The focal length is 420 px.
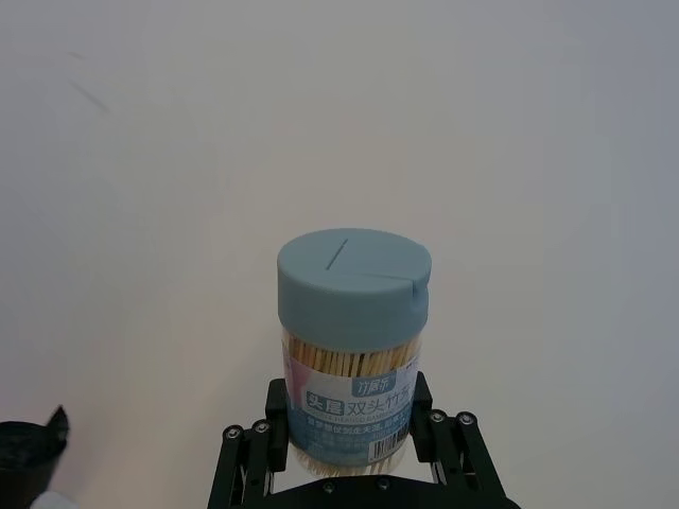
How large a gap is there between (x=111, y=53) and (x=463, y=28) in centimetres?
27.5

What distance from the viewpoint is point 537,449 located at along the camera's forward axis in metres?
0.34

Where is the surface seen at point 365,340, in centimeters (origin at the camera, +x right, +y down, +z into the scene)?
(0.7, 2.2, 10.7)

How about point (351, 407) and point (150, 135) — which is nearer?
point (351, 407)

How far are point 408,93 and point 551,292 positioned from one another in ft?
0.61

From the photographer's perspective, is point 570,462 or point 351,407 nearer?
point 351,407

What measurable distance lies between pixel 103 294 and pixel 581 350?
1.324ft

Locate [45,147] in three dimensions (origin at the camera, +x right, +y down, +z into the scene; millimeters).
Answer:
(-249, -92, 353)

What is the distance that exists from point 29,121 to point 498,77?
1.253 ft

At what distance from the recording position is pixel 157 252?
1.168 ft

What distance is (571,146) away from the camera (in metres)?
0.30

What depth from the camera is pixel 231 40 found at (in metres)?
0.32

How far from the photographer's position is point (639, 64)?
288mm

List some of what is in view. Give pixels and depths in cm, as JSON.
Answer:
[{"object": "tub", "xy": [352, 328], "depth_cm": 10.5}]

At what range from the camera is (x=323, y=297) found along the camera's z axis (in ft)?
0.34

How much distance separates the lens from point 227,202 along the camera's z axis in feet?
1.12

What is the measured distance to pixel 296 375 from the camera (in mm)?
124

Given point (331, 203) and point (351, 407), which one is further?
point (331, 203)
